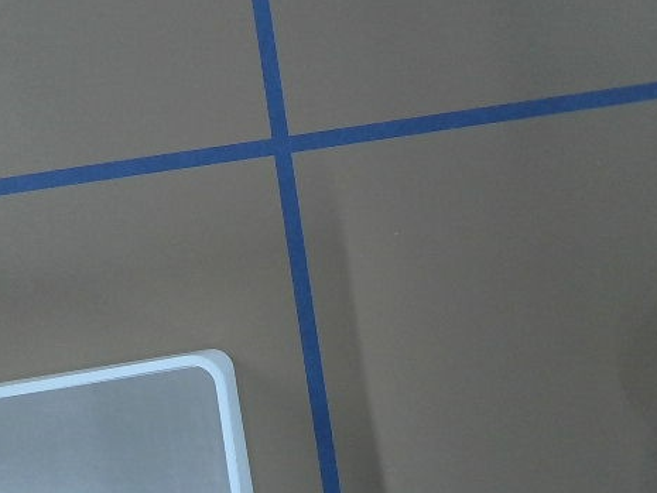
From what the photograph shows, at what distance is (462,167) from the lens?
1.279 feet

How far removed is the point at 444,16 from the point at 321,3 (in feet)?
0.238

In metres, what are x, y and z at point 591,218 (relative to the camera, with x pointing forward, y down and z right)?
(0.391, -0.016, 0.154)

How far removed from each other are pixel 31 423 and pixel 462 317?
26.0 cm

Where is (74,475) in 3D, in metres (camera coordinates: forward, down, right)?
(0.376, 0.134, -0.149)

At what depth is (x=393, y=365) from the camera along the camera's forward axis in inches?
15.16

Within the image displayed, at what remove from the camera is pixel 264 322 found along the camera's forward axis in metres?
0.383

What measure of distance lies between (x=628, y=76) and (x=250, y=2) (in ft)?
0.741

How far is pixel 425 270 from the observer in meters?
0.387

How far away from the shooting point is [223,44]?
0.388m

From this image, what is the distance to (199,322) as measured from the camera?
1.254ft

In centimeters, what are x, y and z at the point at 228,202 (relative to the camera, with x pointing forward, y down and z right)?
(38.5, -2.6, -5.9)

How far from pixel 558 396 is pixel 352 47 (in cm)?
23.7

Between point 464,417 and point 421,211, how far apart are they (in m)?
0.123

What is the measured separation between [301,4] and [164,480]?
0.290 meters

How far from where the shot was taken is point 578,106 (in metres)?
0.393

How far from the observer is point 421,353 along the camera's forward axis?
386mm

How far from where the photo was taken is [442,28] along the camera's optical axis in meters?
0.392
